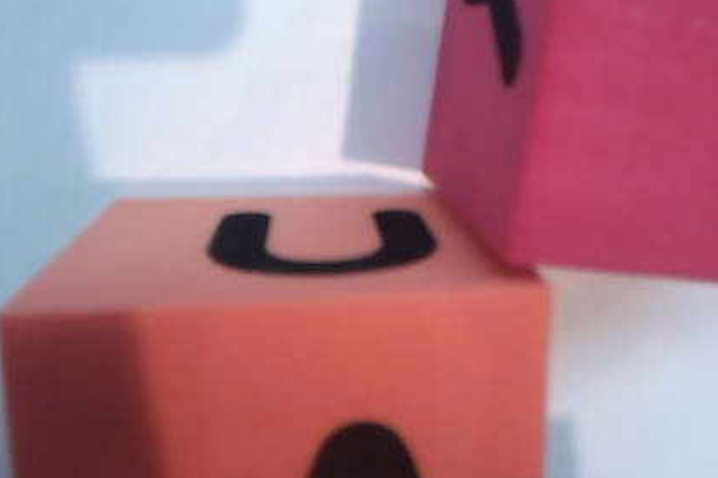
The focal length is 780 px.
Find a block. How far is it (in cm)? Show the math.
Position in the image: (276, 400)
Edges: (7, 412), (544, 412)
Apparent span = 544 − 7 = 537 px
True span ≈ 5.3 cm
Depth = focal length × true span / apparent span = 780 × 5.3 / 537 = 7.7 cm
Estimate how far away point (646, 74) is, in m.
0.076
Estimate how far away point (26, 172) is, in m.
0.117
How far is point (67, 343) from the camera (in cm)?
7.3
